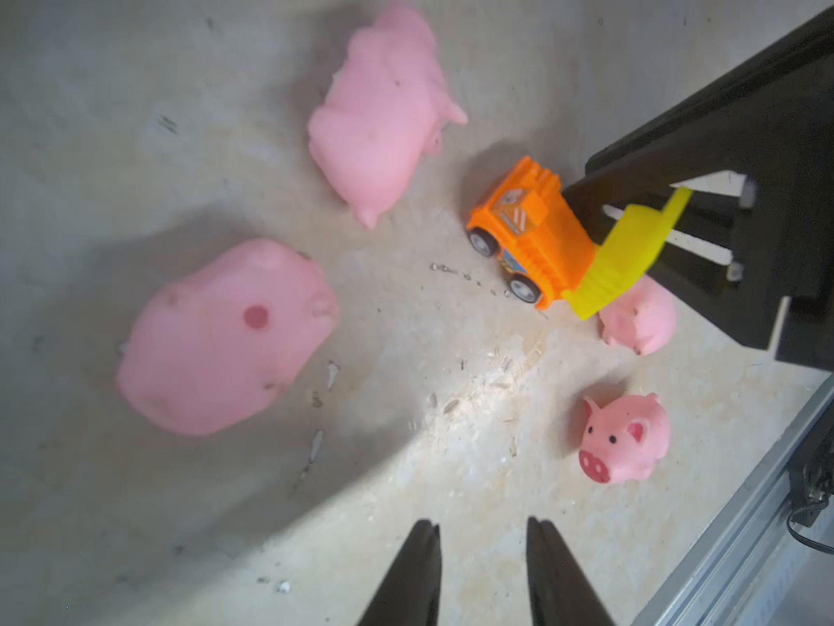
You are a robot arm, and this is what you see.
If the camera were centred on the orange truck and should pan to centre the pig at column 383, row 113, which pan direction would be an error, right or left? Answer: Right.
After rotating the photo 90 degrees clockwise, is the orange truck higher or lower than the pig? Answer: Lower.
